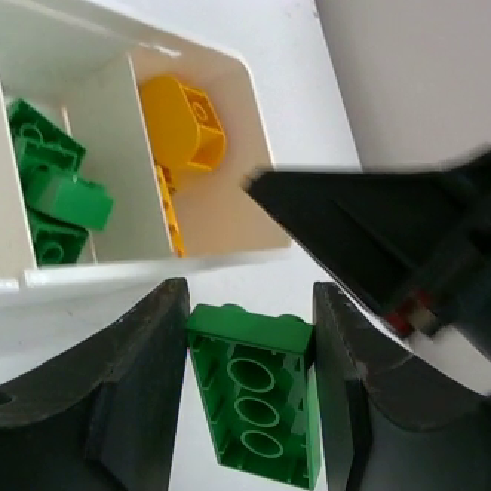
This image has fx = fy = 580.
what's the camera-frame offset from the green lego at (76,200) to the green brick at (57,241) (left/right, up/down, forward/back)? Measure in m. Positive means left and up and forward. Answer in JSON.
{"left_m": 0.013, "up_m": -0.019, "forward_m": 0.009}
Would a finger opening of 0.04 m be too small for the green lego at (76,200)? Answer in JSON.
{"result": false}
